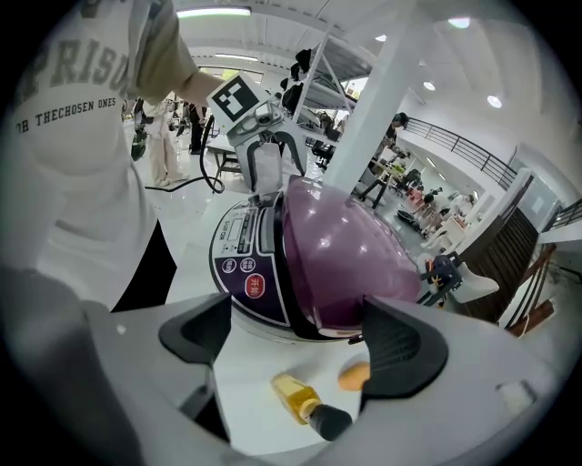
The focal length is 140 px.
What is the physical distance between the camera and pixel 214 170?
207.0cm

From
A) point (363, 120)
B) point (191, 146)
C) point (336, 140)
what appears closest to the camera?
point (363, 120)

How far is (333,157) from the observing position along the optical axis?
1164 millimetres

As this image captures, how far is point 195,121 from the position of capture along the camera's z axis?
2.103m

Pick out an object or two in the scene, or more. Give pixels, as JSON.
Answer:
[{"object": "lid", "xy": [350, 255]}]

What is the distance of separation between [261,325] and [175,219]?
5.677ft

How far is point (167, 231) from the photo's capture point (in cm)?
112.0

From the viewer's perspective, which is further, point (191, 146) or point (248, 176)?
point (191, 146)

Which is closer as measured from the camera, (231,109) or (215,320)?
(215,320)

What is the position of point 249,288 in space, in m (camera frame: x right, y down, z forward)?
(-0.043, 0.057, 0.122)

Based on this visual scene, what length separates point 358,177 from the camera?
1.156 metres

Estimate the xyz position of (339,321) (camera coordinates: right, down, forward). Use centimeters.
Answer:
(3.0, 6.3, 8.0)

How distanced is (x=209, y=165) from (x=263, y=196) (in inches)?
106.03

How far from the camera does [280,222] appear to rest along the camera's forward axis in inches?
7.16

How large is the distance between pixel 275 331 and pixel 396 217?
3.426m

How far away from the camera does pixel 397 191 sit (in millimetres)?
4457

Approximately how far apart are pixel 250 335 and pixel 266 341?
38 millimetres

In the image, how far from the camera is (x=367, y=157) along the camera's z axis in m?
1.014
